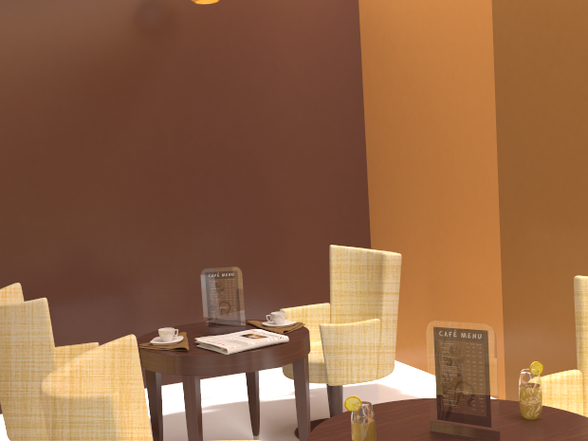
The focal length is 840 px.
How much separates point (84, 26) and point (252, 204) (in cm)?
161

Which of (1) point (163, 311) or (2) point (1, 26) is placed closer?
(2) point (1, 26)

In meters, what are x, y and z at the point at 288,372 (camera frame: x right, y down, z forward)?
(-0.03, 0.82, 4.55)

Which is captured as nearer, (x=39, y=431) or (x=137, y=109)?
(x=39, y=431)

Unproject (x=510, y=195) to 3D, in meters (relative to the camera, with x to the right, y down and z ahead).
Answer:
(1.15, -0.13, 4.63)

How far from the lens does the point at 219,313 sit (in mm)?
4200

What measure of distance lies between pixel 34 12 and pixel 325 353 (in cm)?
273

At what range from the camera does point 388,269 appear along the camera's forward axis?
4392 millimetres

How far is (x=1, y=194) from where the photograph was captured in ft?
16.4

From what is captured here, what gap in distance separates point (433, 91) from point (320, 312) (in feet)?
4.98

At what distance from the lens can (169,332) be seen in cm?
397

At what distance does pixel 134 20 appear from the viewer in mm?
5388

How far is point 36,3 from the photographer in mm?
5091

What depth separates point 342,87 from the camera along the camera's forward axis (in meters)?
6.02

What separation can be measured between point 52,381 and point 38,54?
3483 millimetres

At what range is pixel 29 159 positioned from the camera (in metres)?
5.08

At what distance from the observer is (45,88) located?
16.8ft

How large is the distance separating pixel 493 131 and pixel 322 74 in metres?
1.61

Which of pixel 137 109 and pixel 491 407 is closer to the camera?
pixel 491 407

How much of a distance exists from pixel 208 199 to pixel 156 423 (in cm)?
181

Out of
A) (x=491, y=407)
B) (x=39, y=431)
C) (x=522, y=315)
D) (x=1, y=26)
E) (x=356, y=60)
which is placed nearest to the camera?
(x=491, y=407)

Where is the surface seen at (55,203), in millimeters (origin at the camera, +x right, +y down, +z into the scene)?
(-1491, -109, 5167)

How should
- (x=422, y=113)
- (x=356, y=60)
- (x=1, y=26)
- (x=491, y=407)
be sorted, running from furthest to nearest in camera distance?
1. (x=356, y=60)
2. (x=422, y=113)
3. (x=1, y=26)
4. (x=491, y=407)
